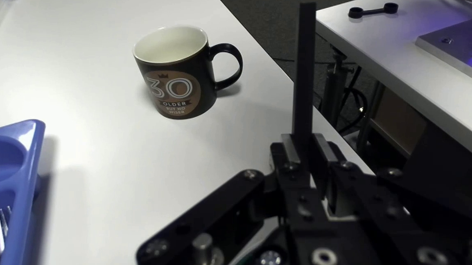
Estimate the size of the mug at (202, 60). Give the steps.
True span ≈ 11.5 cm
Edges: (147, 85), (235, 47)
Apparent span = √((235 - 147)² + (85 - 47)²) = 96 px
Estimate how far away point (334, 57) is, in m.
0.498
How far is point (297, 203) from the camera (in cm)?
9.3
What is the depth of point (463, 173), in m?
0.383
